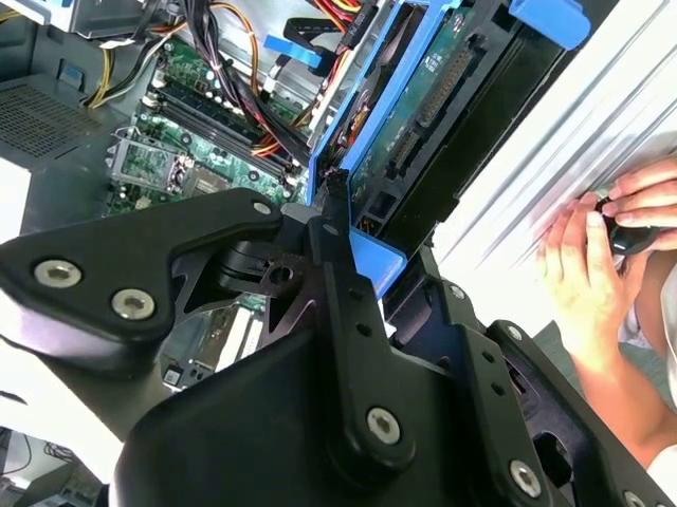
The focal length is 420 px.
Figure out whether pixel column 439, row 259 or pixel column 243, row 137 is nearer the camera.

Pixel column 243, row 137 is the nearer one.

Would you say pixel column 154, row 390 or pixel column 470, row 108 is farther from the camera?

Pixel column 470, row 108 is more distant.

From the camera, how far is pixel column 39, row 185?

31.4 cm from the camera.

What depth does the camera see pixel column 162, row 85 at?

Looks like 37.4 cm.

What distance is there between pixel column 470, row 108 and pixel column 439, row 259?

Looks like 39.1 cm.

